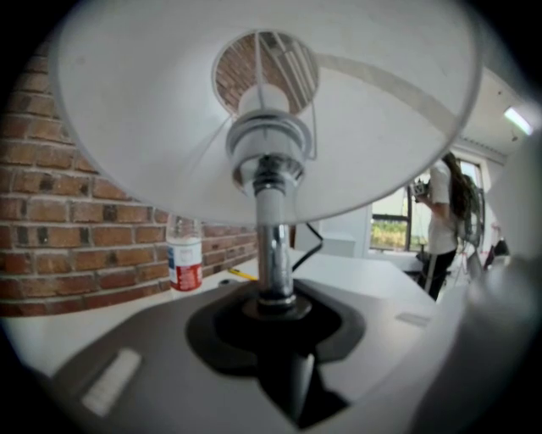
[request] quick q: the spot at [334, 264] farther from cam than the spot at [282, 294]? Yes or no?
[reply] yes
[request] farther from camera: the spot at [262, 266] or the spot at [346, 280]?
[reply] the spot at [346, 280]
[request] Could you check which is nearer to the camera, the spot at [246, 250] or the spot at [348, 267]?
[reply] the spot at [348, 267]
[request] If I'm looking through this camera, how far away is the spot at [377, 208]? Use meters.
[reply] 2.196 meters
[request] How far would I have to move to get from the spot at [377, 208] to the spot at [262, 266] in a straight line? Use meters.
[reply] 3.044 meters
